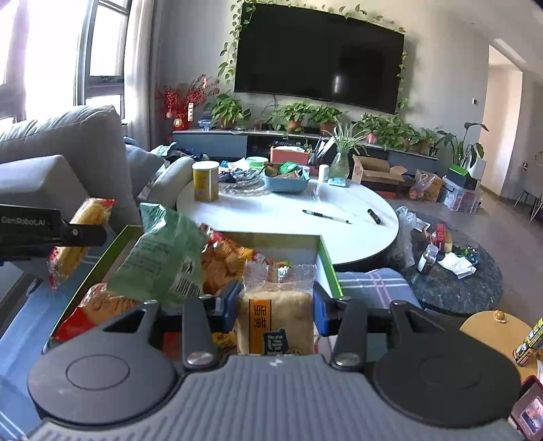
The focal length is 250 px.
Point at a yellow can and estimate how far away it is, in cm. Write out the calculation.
Position in the image: (204, 170)
Endpoints: (205, 160), (205, 202)
Apparent size = 202 - 160 = 42 px
Actual size ~ 11.7 cm
Depth = focal length * actual size / apparent size = 250 * 11.7 / 42 = 69.6 cm
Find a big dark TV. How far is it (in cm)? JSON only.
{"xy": [323, 55], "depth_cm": 168.4}
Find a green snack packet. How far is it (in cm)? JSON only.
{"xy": [161, 268], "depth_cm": 17.4}
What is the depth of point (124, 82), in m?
1.417
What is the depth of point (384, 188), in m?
1.799
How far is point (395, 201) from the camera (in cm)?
180.0
